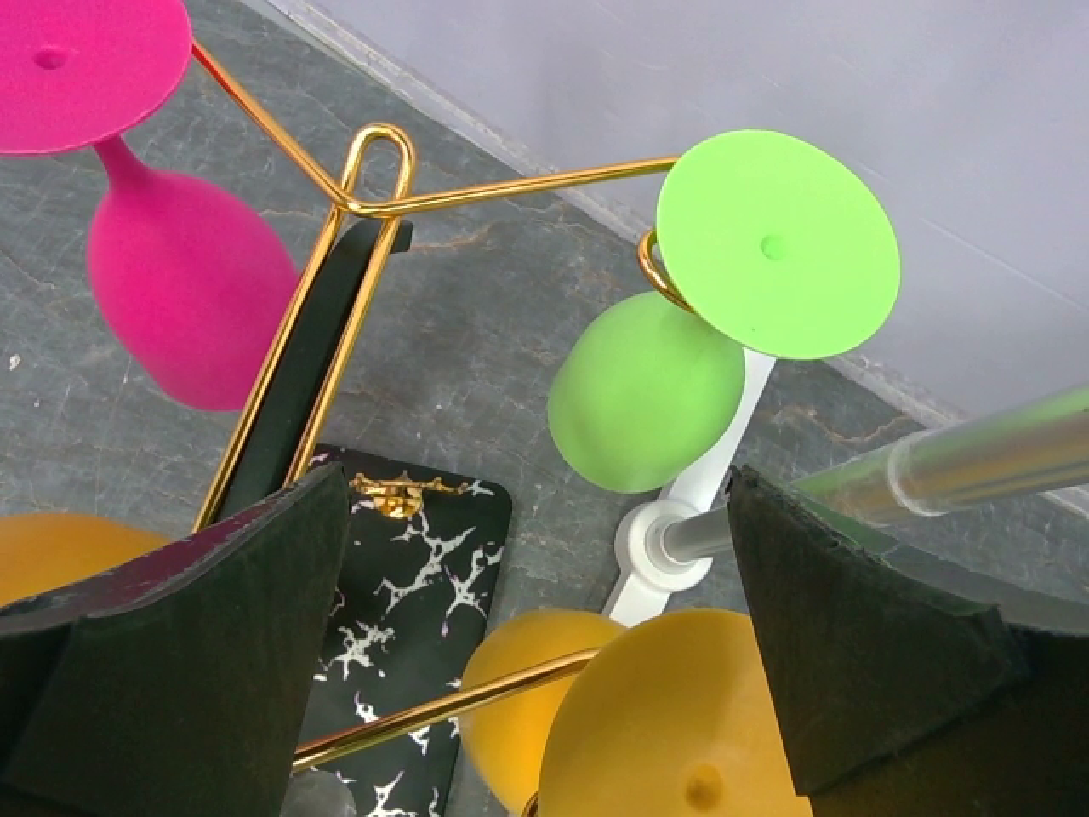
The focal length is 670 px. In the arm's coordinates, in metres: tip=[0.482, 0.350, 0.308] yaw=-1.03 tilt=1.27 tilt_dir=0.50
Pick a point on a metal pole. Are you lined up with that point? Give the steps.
Metal pole: at (1030, 450)
Going straight down, the gripper lands at: (479, 602)
Error right in the picture ≈ 0.112 m
Error up in the picture ≈ 0.008 m
Picture right, in the arm's axes = (cos(yaw), sin(yaw)) = (cos(-1.03), sin(-1.03)) = (0.515, -0.857)
Picture up, in the arm's axes = (-sin(yaw), cos(yaw)) = (0.857, 0.515)
Move = error right × picture right + error up × picture up = 0.112 × (0.515, -0.857) + 0.008 × (0.857, 0.515) = (0.065, -0.092) m
New position = tip + move = (0.482, 0.350) + (0.065, -0.092) = (0.547, 0.258) m
Length of the move = √(0.065² + (-0.092)²) = 0.113 m
Lined up (within 0.02 m)? 0.113 ≥ 0.02, so no
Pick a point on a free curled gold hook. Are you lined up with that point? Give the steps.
Free curled gold hook: at (667, 285)
Going straight down, the gripper lands at: (479, 602)
Error right in the picture ≈ 0.039 m
Error up in the picture ≈ 0.064 m
Picture right, in the arm's axes = (cos(yaw), sin(yaw)) = (cos(-1.03), sin(-1.03)) = (0.515, -0.857)
Picture up, in the arm's axes = (-sin(yaw), cos(yaw)) = (0.857, 0.515)
Move = error right × picture right + error up × picture up = 0.039 × (0.515, -0.857) + 0.064 × (0.857, 0.515) = (0.075, 0.000) m
New position = tip + move = (0.482, 0.350) + (0.075, 0.000) = (0.557, 0.350) m
Length of the move = √(0.075² + 0.000²) = 0.075 m
Lined up (within 0.02 m)? 0.075 ≥ 0.02, so no
